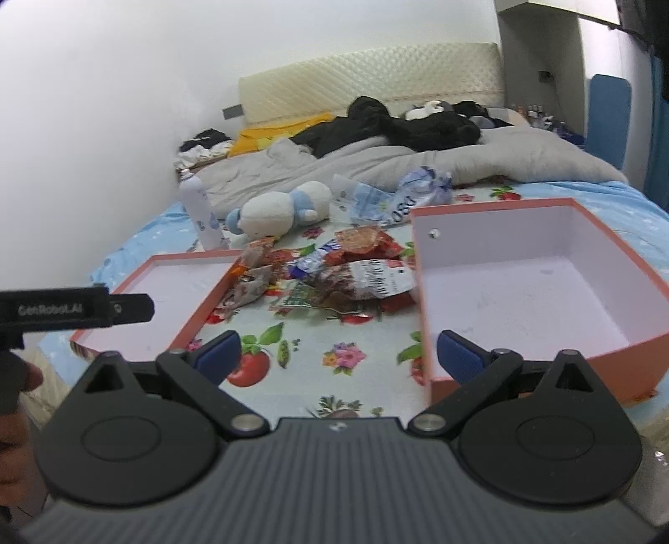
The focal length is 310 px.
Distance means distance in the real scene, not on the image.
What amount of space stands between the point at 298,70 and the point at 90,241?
63.88 inches

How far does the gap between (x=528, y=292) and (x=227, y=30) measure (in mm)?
2399

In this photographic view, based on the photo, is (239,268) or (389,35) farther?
(389,35)

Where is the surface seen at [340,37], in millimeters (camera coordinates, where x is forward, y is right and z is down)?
(1669, 13, -1475)

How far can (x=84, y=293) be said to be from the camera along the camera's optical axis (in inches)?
4.56

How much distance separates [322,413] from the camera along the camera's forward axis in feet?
1.056

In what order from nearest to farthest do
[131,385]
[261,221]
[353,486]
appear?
[353,486]
[131,385]
[261,221]

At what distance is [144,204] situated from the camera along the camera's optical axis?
158.1cm

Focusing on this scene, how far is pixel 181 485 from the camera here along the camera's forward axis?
0.036 metres

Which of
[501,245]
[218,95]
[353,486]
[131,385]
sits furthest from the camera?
[218,95]

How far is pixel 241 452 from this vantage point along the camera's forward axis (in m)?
0.046

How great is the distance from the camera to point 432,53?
1594 millimetres

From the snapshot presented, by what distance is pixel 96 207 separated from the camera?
1232 mm

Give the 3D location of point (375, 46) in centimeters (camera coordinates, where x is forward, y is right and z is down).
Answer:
(167.4, 24.3, -140.0)

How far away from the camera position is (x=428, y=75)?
65.57 inches

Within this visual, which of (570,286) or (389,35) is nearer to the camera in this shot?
(570,286)

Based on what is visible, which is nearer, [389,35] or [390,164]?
[390,164]

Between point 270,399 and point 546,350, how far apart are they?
1.161ft

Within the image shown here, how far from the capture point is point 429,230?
0.490m

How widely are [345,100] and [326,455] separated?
2073 mm

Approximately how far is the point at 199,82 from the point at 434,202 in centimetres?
215.7

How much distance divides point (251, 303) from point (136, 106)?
1.752 m

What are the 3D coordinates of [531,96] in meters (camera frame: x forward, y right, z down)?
(1.599, 1.315, -1.120)
